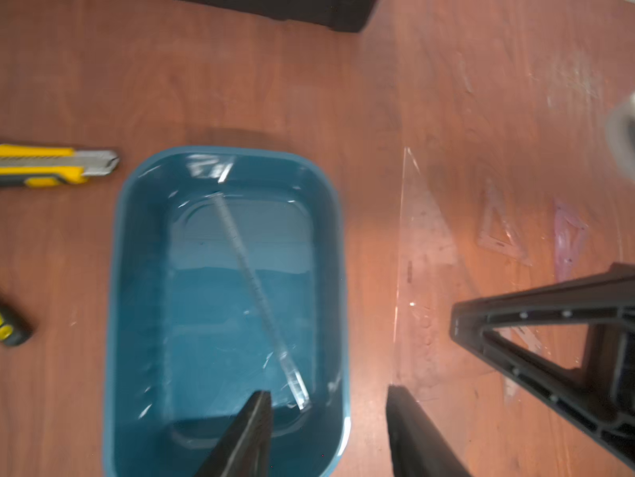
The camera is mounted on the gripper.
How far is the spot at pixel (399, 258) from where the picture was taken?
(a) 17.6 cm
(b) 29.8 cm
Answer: b
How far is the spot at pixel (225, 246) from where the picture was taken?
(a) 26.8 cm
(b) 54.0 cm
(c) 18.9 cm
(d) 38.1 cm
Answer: a
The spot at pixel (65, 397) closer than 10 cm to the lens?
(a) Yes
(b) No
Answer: b
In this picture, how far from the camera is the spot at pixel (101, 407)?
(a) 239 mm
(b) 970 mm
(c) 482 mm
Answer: a
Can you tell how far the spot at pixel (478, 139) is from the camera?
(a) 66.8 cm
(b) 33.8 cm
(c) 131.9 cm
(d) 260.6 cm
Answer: b
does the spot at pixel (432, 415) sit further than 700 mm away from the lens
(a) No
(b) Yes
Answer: a
